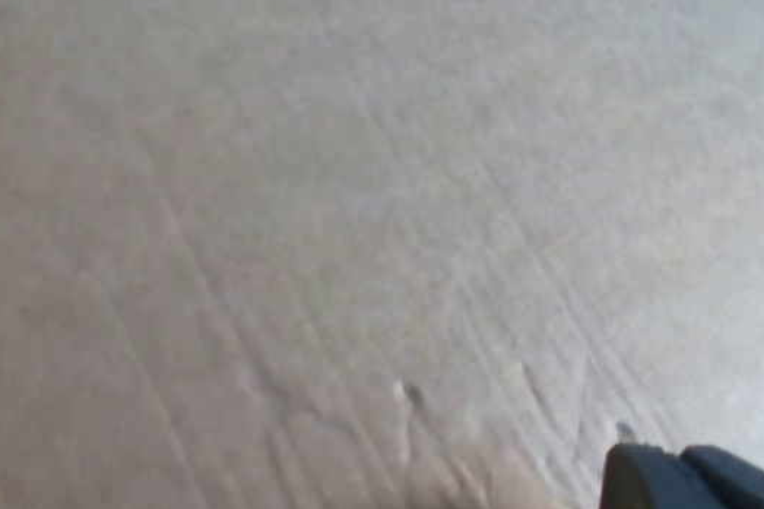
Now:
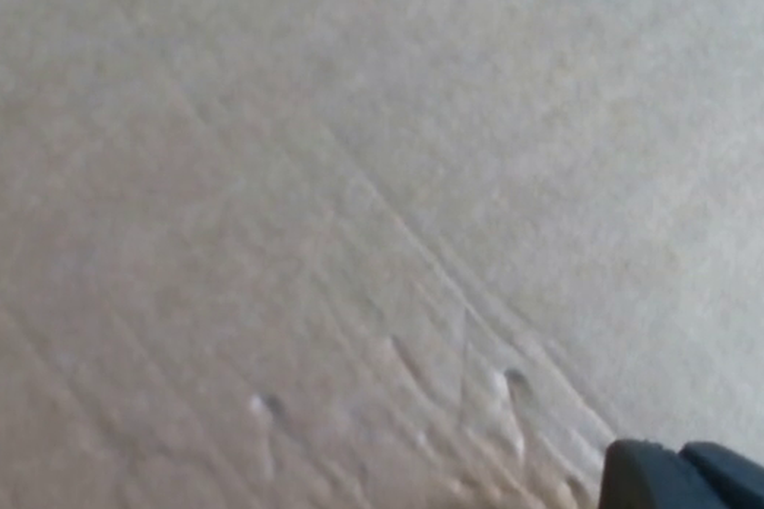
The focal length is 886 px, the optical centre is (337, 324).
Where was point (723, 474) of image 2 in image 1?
on the gripper
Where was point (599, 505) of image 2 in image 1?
on the gripper
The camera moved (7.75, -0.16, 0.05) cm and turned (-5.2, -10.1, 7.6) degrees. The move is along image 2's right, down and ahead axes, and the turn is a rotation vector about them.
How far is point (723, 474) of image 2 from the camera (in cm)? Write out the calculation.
Same point in image 1: it moves with the camera, so can't triangulate
Estimated depth ≈ 10.2 cm
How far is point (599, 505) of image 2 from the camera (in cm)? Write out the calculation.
Same point in image 1: it moves with the camera, so can't triangulate
Estimated depth ≈ 11.8 cm
